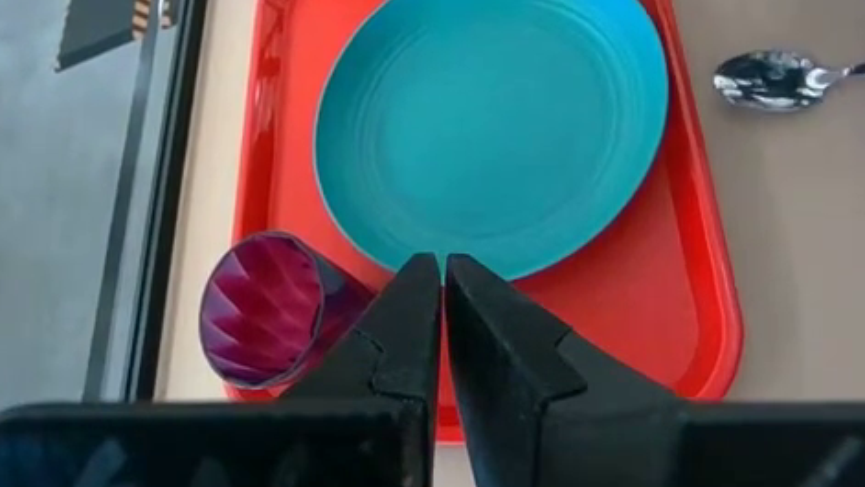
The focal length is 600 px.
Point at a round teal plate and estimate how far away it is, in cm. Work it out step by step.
Location: (494, 101)
Edges: (324, 96), (661, 127)
Size in the image = sqrt((661 - 324)**2 + (127 - 96)**2) = 338 px
Actual size ~ 24.9 cm
Distance = focal length * actual size / size in the image = 600 * 24.9 / 338 = 44.2 cm
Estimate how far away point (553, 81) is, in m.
0.42
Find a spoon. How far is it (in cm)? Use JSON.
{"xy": [772, 79], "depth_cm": 35.8}
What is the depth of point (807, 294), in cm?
32.7
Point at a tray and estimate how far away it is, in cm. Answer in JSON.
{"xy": [641, 291], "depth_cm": 36.2}
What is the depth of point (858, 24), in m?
0.36
